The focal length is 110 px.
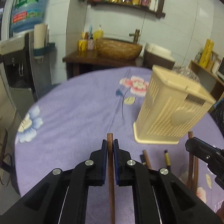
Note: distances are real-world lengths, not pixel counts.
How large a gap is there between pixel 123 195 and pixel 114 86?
1.139ft

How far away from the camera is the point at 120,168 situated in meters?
0.071

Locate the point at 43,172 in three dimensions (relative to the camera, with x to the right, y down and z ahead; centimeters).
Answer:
(-12.9, 11.3, 14.3)

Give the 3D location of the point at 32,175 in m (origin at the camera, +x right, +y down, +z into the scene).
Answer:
(-0.152, 0.120, 0.131)

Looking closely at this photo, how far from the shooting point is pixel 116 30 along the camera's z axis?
84.5 cm

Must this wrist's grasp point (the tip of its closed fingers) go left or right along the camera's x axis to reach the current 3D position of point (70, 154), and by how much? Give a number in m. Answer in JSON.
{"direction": "left", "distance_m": 0.078}

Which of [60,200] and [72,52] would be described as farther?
[72,52]

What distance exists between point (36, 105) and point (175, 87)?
13.04 inches

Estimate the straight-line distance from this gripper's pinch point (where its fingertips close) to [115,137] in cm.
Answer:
10.6

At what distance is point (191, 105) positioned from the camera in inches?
5.84

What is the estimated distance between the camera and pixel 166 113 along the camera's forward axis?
0.165m

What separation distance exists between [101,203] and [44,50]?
2.543 feet

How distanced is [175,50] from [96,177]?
4.379ft

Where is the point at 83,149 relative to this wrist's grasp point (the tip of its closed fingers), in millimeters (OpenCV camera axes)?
(-55, 37, 69)

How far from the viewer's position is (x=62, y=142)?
7.87 inches

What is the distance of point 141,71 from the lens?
1.704ft

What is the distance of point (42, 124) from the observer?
0.219 metres

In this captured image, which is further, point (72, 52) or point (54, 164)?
point (72, 52)

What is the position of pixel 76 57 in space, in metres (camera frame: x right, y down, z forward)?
(-0.254, -0.403, 0.669)

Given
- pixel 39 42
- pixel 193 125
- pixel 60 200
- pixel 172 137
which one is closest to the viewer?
pixel 60 200

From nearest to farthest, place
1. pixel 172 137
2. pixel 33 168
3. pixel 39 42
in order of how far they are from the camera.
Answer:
1. pixel 33 168
2. pixel 172 137
3. pixel 39 42

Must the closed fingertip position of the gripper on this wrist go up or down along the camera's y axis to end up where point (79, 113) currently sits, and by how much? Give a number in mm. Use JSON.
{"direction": "up", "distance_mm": 37}

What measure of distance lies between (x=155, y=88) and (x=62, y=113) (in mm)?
225

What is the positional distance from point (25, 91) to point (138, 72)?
78.6 centimetres

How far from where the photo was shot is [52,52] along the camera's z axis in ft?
2.172

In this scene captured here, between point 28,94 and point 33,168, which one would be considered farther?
point 28,94

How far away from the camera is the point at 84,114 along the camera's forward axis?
0.874ft
